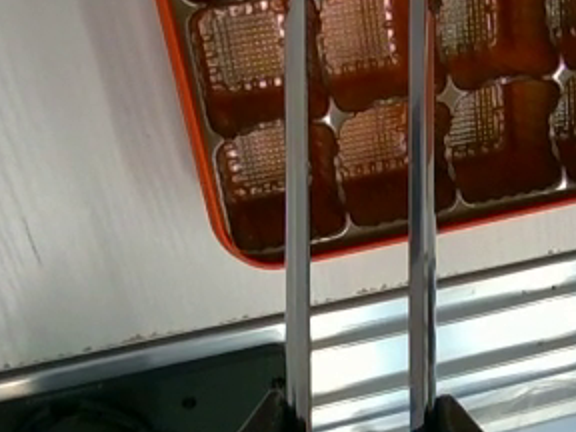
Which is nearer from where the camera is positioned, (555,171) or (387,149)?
(555,171)

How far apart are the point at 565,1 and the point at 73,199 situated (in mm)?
213

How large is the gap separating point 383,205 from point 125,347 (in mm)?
130

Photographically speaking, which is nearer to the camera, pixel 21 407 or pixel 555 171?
pixel 555 171

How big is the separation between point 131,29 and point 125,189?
0.200 ft

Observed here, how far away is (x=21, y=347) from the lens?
339mm

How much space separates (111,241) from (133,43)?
7.9 cm

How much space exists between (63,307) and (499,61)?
0.204 metres

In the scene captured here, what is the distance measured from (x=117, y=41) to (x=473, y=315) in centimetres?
19.6

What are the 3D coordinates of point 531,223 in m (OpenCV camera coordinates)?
(0.113, 0.003, 0.357)

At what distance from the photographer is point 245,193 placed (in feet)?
1.057

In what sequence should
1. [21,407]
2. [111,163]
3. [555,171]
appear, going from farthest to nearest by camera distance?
1. [21,407]
2. [111,163]
3. [555,171]

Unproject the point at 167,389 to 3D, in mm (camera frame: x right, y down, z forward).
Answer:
(-54, 78, 353)

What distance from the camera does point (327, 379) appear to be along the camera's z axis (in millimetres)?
366

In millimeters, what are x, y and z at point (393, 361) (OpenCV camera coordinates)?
(50, 69, 368)

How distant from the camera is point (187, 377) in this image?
353 mm

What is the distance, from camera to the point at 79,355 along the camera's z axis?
344mm

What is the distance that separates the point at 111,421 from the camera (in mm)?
338

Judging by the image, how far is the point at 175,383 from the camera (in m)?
0.353

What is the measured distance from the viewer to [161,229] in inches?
13.10

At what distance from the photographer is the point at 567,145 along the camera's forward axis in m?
0.332

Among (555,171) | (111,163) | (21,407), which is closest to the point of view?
(555,171)
